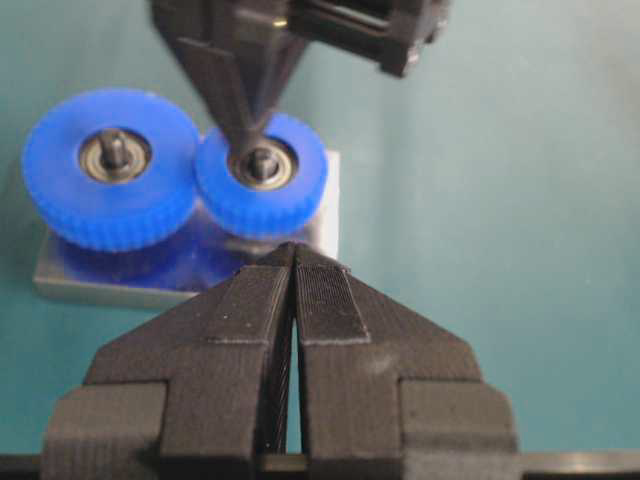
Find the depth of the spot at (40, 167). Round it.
28 cm
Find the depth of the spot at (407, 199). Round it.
38 cm
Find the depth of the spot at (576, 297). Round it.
36 cm
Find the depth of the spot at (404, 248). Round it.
36 cm
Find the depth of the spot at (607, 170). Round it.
41 cm
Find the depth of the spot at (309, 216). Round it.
30 cm
